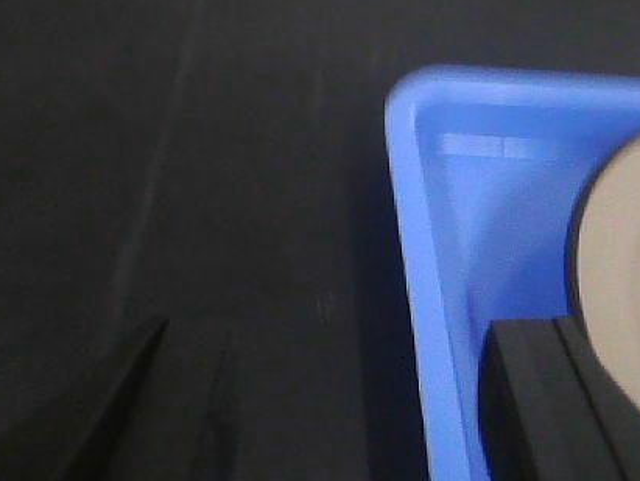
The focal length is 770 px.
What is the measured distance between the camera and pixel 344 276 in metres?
0.346

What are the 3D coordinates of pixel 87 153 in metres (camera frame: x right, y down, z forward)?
(-0.107, -0.041, 0.363)

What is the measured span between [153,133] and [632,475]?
0.324 meters

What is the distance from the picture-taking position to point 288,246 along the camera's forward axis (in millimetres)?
351

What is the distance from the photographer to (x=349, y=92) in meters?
0.403

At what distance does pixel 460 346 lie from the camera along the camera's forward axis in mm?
337

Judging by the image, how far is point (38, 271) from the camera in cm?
33.0

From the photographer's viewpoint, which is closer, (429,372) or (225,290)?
(429,372)

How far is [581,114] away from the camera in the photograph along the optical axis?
38.7 centimetres

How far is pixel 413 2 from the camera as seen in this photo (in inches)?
17.63

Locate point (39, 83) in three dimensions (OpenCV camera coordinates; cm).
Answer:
(-13.6, -7.7, 38.0)

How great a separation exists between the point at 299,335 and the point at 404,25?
20.4 centimetres

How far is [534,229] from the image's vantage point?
37.2 centimetres

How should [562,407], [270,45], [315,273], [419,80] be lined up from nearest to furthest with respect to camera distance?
[562,407] < [315,273] < [419,80] < [270,45]

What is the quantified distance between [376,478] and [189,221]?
0.447 ft

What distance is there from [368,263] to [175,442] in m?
0.264

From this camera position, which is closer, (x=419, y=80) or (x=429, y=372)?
(x=429, y=372)

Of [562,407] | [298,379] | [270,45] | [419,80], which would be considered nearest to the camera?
[562,407]

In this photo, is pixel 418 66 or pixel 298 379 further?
pixel 418 66

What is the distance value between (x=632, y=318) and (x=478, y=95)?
13.8cm

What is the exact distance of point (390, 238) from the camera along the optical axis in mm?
359

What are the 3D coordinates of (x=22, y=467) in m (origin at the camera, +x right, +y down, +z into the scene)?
(-0.029, 0.022, 0.079)

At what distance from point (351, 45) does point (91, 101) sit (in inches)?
5.58
